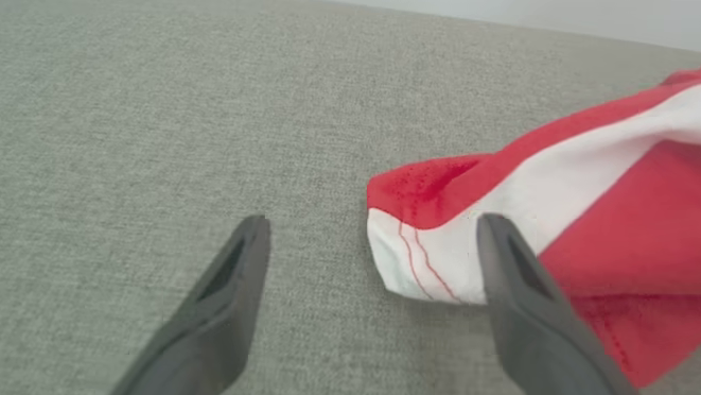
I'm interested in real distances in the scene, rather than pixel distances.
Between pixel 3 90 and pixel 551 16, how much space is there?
45.6cm

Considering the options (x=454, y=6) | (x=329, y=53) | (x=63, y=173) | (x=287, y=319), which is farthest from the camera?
(x=454, y=6)

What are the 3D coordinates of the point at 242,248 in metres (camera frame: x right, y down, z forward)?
(-0.020, 0.010, 0.098)

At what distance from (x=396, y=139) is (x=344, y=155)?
2.4 centimetres

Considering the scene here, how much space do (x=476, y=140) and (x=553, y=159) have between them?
3.07 inches

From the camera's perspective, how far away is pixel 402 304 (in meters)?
0.147

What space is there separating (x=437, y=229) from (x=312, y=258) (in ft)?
0.128

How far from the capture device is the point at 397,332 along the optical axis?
14.0 cm

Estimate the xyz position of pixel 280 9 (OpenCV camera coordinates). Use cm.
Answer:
(-4.0, -11.0, 30.6)

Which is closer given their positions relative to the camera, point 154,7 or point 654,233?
point 654,233

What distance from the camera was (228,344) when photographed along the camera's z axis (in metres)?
0.085

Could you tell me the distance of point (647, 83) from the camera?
10.42 inches

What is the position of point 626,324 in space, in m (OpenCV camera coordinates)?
(0.072, 0.033, 0.129)

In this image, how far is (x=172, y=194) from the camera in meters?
0.174

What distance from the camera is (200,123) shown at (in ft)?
0.670

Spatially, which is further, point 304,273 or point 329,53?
point 329,53

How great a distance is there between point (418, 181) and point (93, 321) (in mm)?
103

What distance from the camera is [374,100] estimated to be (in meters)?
0.227

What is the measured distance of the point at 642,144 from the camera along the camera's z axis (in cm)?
12.9

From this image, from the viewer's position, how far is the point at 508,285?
0.086 metres

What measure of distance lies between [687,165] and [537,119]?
0.100 metres

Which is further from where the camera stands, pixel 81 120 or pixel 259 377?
pixel 81 120

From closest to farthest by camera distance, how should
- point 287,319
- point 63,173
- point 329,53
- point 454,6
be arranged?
1. point 287,319
2. point 63,173
3. point 329,53
4. point 454,6
